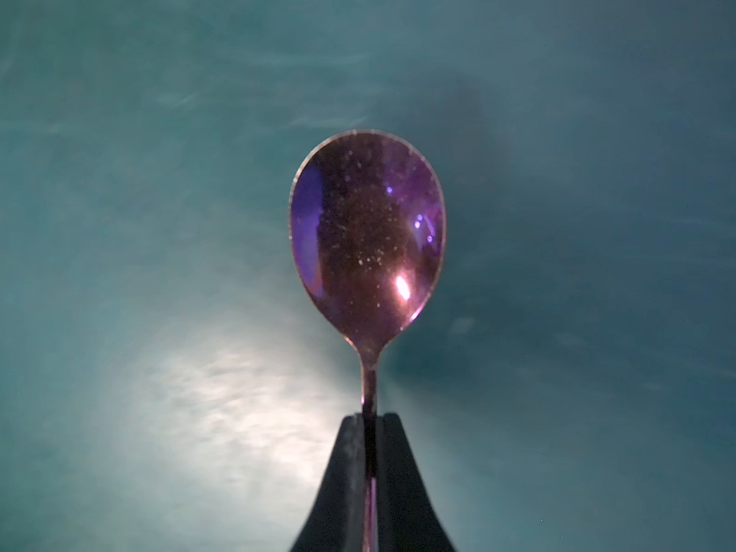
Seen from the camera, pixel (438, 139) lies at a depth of 4.3 inches.
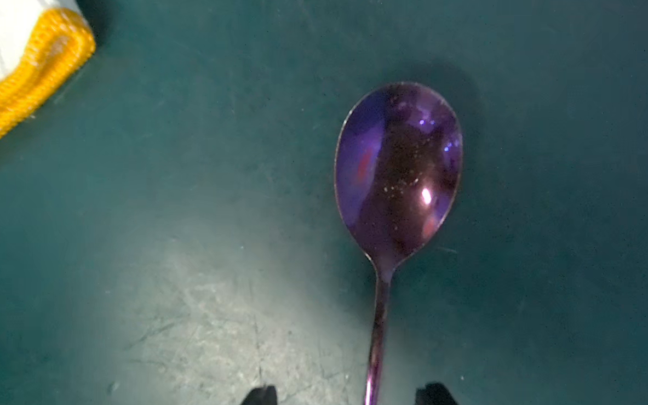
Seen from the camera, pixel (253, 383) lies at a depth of 5.3 inches.
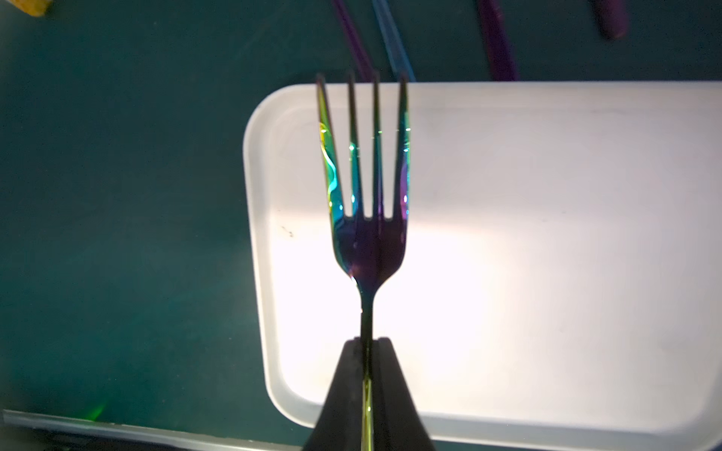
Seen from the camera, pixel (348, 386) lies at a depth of 2.8 inches.
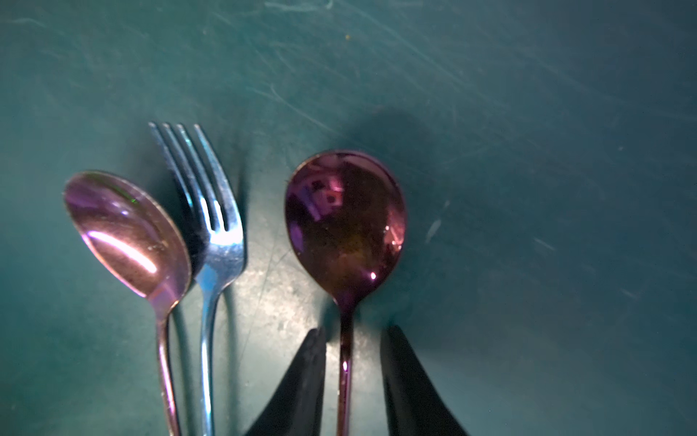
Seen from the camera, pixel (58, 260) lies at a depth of 4.3 inches.
